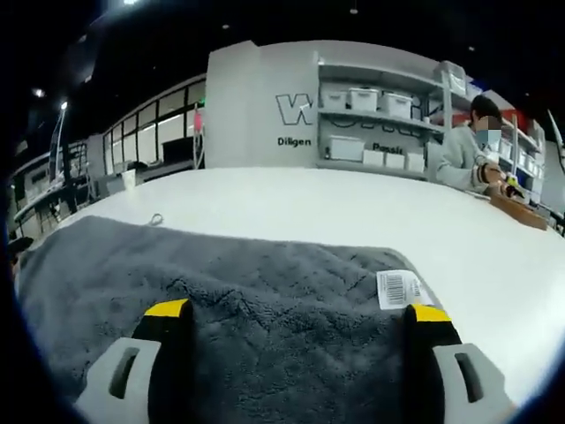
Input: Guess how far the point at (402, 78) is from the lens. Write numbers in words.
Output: one hundred thirty-five centimetres
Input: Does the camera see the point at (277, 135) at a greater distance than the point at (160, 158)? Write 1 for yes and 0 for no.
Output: 0
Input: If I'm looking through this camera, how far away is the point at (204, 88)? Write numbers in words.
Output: two hundred sixty-six centimetres
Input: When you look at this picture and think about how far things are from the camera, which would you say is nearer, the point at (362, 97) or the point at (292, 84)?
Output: the point at (362, 97)
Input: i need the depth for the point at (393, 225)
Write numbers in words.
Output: twenty-six centimetres
